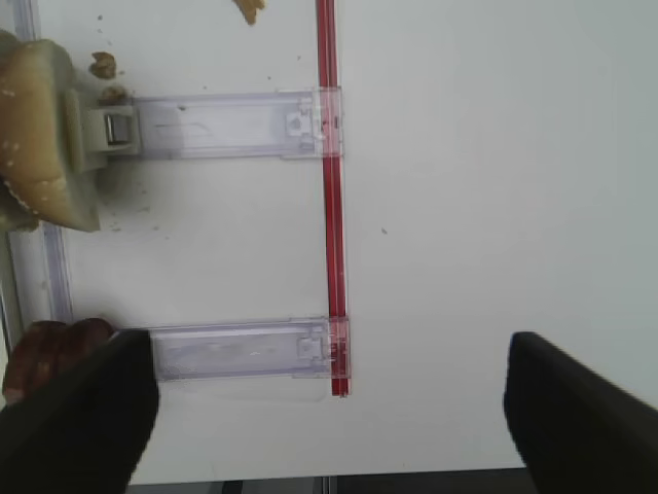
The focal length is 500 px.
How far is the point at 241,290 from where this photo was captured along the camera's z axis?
0.992 feet

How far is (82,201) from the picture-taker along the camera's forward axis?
0.225 m

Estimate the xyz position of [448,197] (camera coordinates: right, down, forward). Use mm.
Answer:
(69, -20, 295)

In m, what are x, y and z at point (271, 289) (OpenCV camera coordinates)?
(-0.036, 0.035, 0.303)

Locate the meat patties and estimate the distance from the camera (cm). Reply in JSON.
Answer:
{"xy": [51, 355], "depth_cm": 25.4}

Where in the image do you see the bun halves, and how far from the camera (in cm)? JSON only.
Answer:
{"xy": [41, 135], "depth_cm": 19.2}

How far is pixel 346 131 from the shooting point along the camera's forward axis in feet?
0.943

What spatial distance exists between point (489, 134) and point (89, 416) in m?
0.256

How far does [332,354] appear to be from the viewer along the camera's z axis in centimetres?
30.9

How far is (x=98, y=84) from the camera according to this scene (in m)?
0.280

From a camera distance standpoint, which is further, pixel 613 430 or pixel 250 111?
pixel 250 111

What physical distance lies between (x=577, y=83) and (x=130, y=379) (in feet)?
0.917

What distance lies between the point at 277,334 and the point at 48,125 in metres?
0.172

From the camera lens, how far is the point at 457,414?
12.63 inches

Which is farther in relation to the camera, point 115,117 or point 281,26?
point 281,26

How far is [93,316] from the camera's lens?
0.303m

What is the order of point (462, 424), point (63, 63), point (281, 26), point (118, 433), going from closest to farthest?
point (118, 433), point (63, 63), point (281, 26), point (462, 424)

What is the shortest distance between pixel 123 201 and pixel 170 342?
0.089m

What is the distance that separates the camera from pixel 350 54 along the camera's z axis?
28.0 cm
